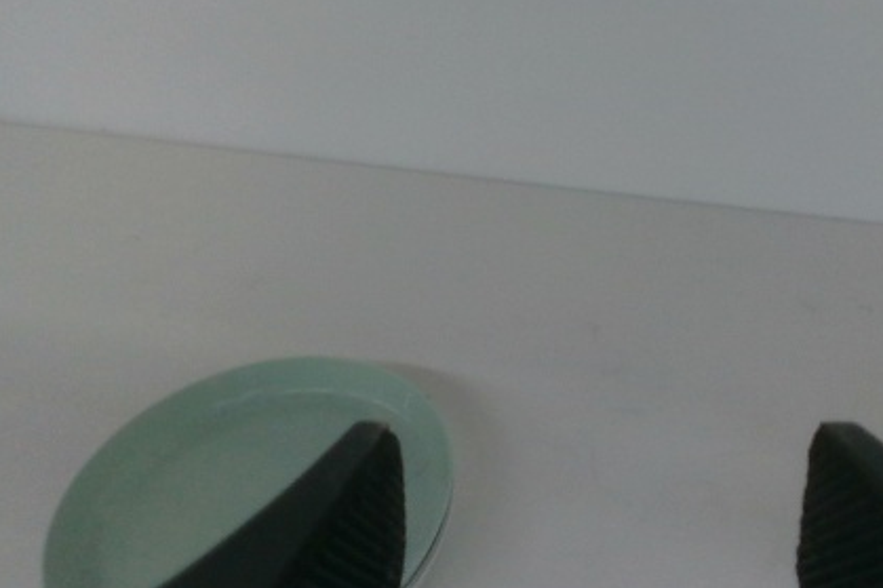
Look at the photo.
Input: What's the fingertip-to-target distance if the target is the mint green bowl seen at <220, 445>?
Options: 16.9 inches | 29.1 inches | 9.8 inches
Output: 16.9 inches
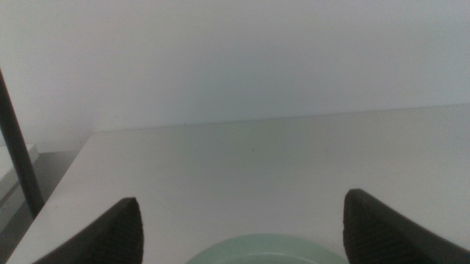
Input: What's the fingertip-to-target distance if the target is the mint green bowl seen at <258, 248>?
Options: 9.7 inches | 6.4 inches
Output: 9.7 inches
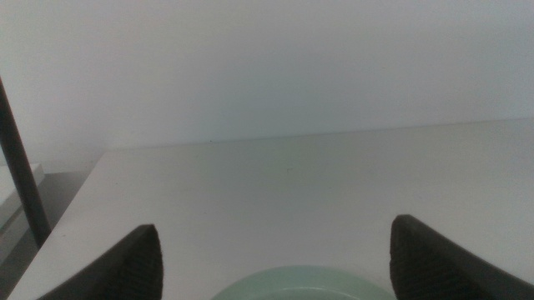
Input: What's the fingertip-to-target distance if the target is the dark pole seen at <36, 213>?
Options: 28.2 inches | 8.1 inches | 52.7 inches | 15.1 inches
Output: 15.1 inches
